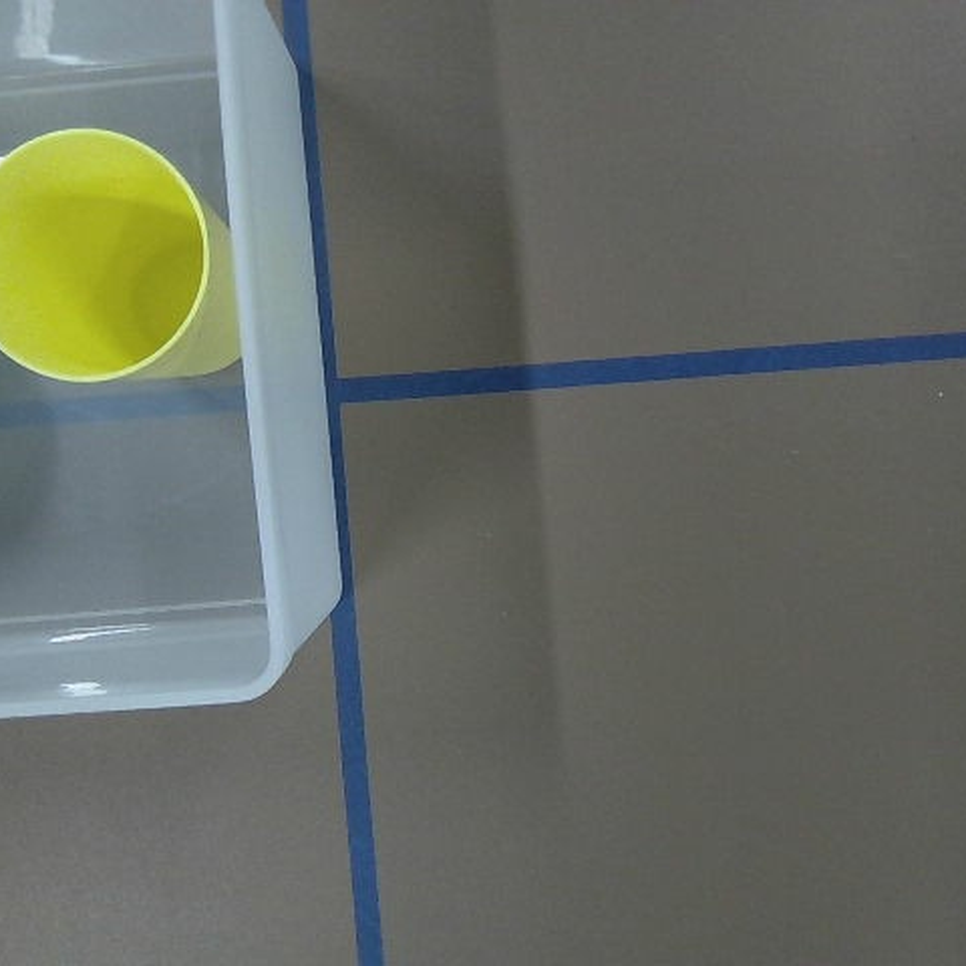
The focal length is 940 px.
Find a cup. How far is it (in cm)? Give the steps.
Location: (85, 258)
Edges: (87, 130), (105, 381)
Size in the image = sqrt((105 - 87)^2 + (381 - 130)^2) = 252 px
True size ≈ 8.1 cm
Depth = focal length * true size / size in the image = 940 * 8.1 / 252 = 30.2 cm
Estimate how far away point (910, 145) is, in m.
0.36
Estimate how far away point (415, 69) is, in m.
0.36
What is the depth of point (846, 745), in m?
0.37
